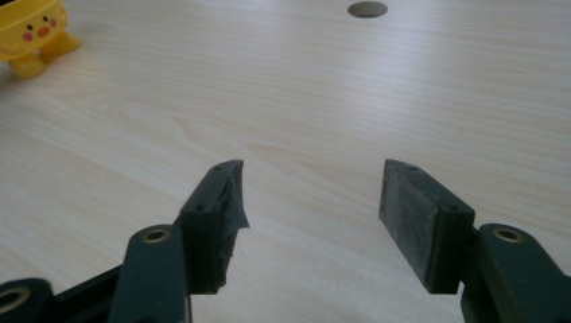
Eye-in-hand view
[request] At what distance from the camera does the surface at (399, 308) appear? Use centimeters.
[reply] Looks like 15.4 cm.
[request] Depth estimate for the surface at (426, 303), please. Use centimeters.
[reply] Looks like 15.4 cm.
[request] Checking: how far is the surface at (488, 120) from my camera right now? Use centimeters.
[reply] The camera is 23.1 cm from the surface at (488, 120).
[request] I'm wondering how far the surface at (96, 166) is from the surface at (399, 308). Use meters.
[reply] Roughly 0.249 m.
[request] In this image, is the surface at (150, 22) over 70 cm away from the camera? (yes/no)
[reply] No.
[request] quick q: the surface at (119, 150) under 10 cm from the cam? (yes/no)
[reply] No.
